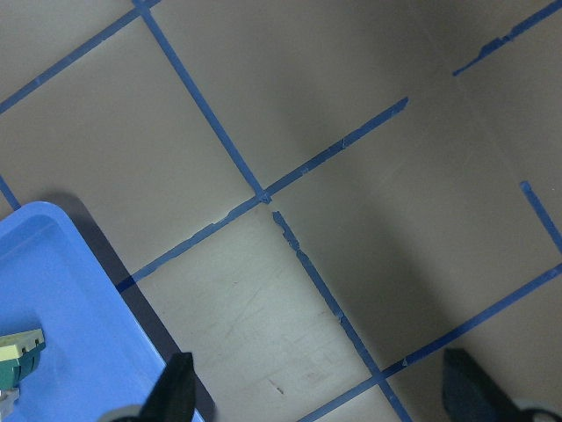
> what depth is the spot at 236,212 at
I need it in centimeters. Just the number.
44.3
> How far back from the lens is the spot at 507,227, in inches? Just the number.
17.0
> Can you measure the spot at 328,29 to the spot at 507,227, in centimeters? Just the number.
28.1
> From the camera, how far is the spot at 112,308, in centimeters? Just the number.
45.6
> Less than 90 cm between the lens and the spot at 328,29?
Yep.
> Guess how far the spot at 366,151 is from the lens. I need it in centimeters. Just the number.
43.2
